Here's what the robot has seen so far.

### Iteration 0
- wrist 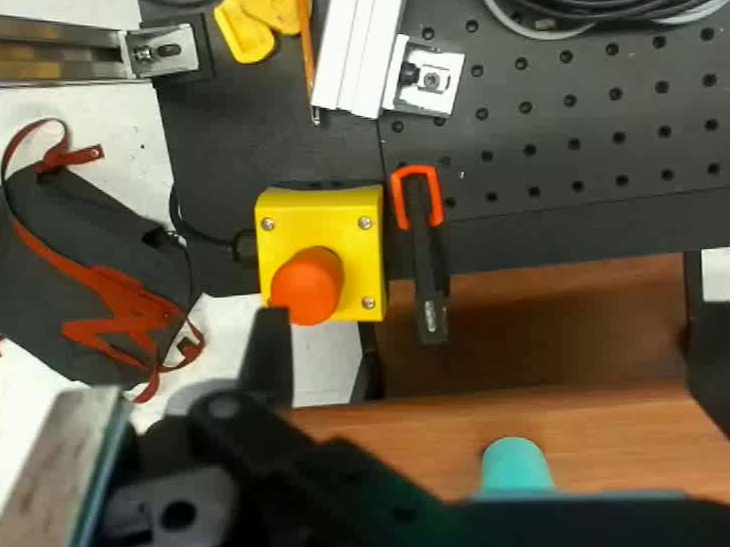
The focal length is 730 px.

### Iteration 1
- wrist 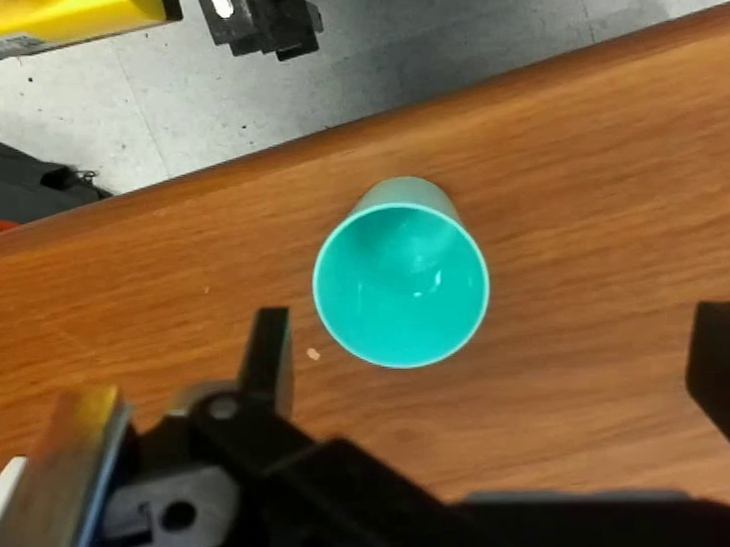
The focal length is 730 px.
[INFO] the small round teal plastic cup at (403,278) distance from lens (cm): 28.4
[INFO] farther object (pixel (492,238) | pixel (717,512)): pixel (492,238)
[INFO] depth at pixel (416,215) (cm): 27.9
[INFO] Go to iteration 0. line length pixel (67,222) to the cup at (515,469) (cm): 100.4
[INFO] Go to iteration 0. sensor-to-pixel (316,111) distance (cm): 45.0
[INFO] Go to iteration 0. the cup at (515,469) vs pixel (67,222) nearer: cup at (515,469)
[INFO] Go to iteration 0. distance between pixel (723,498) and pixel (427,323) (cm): 21.4
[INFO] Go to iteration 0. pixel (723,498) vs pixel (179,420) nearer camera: pixel (179,420)
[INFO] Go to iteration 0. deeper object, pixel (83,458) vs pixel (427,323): pixel (427,323)
